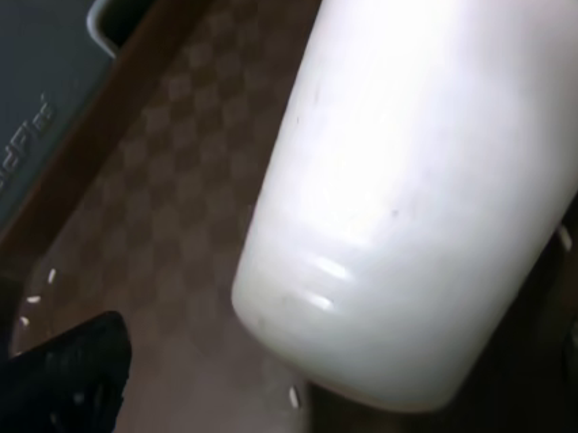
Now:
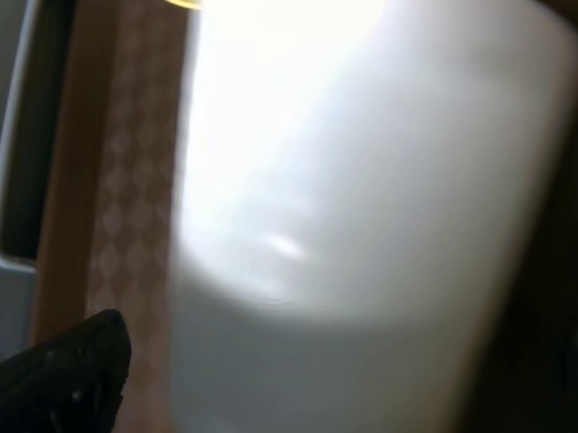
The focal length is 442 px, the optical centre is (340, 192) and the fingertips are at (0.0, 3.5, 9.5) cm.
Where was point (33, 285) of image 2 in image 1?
[108, 68]
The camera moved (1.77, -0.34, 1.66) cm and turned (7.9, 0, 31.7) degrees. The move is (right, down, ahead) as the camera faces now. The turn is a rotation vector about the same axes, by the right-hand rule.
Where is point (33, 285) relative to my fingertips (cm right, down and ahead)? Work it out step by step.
Same point in image 1: (108, 68)
Lens distortion: small
With the camera's turn undone = (108, 68) rotated by (-7.9, 0, -31.7) degrees = (96, 266)
Disparity in x = 96 - 33 = 63 px
Pixels from centre = 96 - 340 = -244 px
Depth = (focal length · move right - pixels from centre · move ahead) / disparity = (442 · 1.77 - (-244) · 1.66) / 63 = (782.34 - (-405.04)) / 63 = 1187.38 / 63 = 18.8 cm
Right of the camera ≈ -13.2 cm
Down from the camera ≈ 4.1 cm
Offset = (right, down, depth) - fingertips = (-13.2, 4.1, 18.8) - (0.0, 3.5, 9.5) = (-13.2, 0.6, 9.3) cm
Would the fingertips close on that exact spot? no
